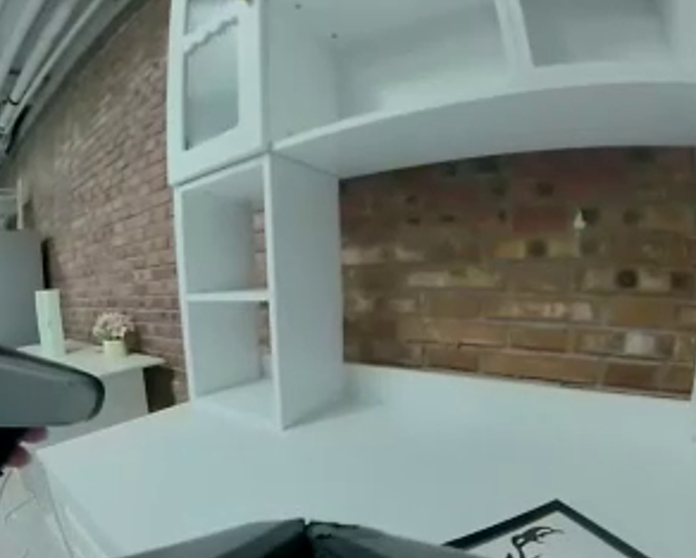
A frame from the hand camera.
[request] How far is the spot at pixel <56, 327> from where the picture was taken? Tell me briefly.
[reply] The depth is 1.355 metres.
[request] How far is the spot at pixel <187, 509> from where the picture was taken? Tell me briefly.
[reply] The depth is 0.367 metres.
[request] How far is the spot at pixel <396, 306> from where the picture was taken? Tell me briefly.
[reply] The depth is 0.840 metres.
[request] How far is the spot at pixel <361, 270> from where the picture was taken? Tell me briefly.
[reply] The depth is 0.883 metres.
